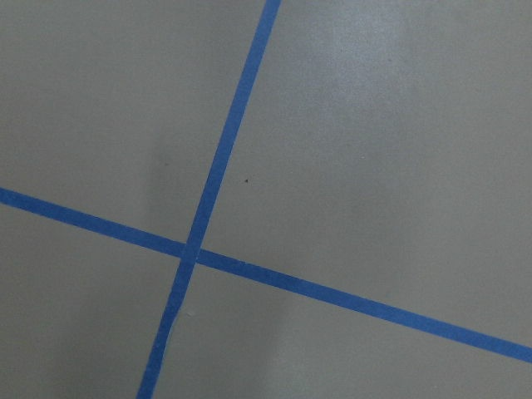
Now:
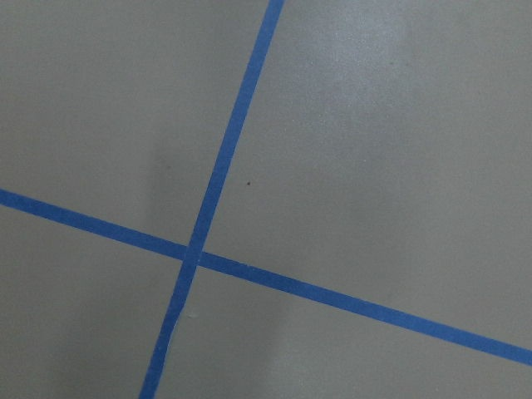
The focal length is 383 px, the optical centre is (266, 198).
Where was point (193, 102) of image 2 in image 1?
[191, 100]
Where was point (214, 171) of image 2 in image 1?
[212, 169]
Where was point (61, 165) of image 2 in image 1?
[59, 163]
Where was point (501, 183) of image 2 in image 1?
[500, 179]
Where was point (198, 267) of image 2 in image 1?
[196, 264]
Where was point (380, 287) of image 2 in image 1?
[379, 284]
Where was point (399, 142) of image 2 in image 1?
[397, 139]
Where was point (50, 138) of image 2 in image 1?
[48, 136]
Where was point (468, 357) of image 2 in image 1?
[467, 355]
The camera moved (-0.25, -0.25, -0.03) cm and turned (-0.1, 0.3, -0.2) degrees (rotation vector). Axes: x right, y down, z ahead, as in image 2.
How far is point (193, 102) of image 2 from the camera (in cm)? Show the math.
Same point in image 1: (191, 100)
Lens distortion: small
Without the rotation = (191, 100) rotated by (0.1, -0.3, 0.2) degrees = (189, 99)
Disparity in x = 189 - 193 = -4 px, too small to triangulate
Depth ≈ 26.3 cm
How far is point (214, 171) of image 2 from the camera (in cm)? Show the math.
Same point in image 1: (212, 169)
Lens distortion: small
Without the rotation = (212, 169) rotated by (0.1, -0.3, 0.2) degrees = (210, 168)
Disparity in x = 210 - 214 = -4 px, too small to triangulate
Depth ≈ 26.0 cm
